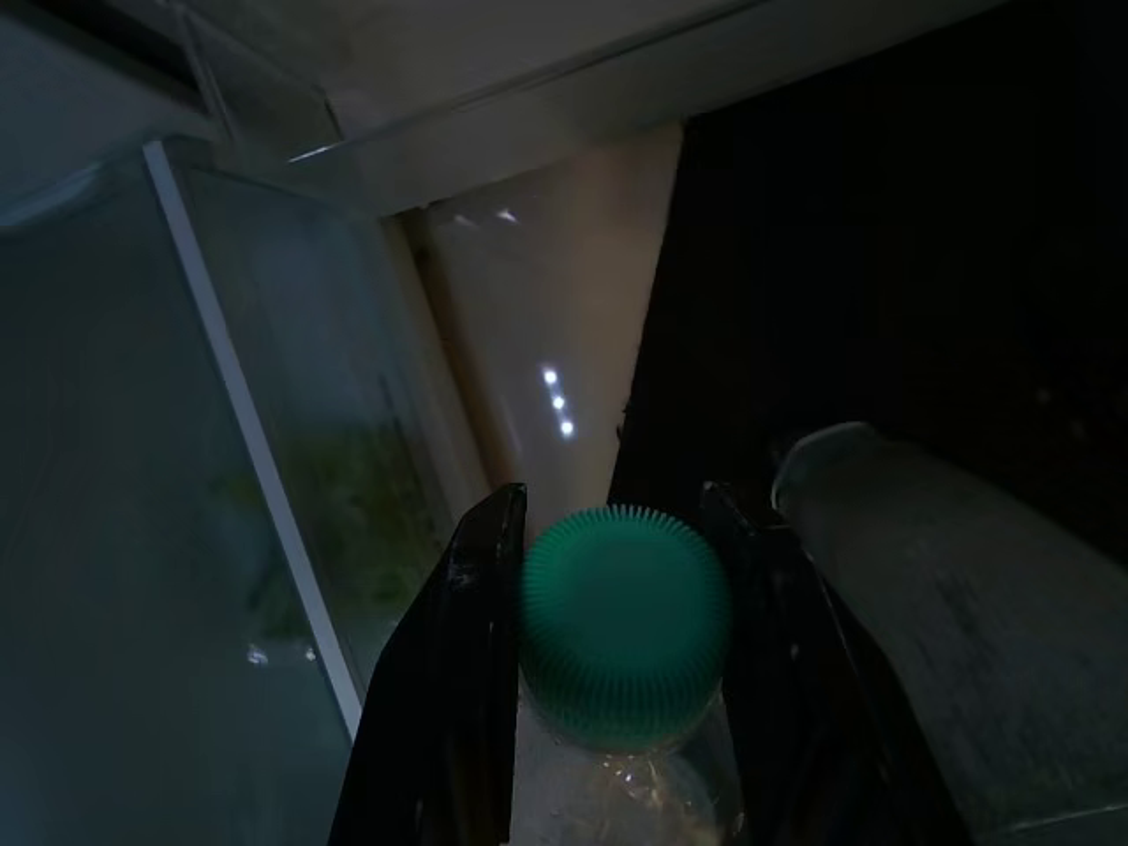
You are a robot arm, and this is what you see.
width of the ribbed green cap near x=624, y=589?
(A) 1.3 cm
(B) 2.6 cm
B
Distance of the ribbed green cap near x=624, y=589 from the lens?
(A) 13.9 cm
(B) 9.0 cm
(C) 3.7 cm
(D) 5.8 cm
B
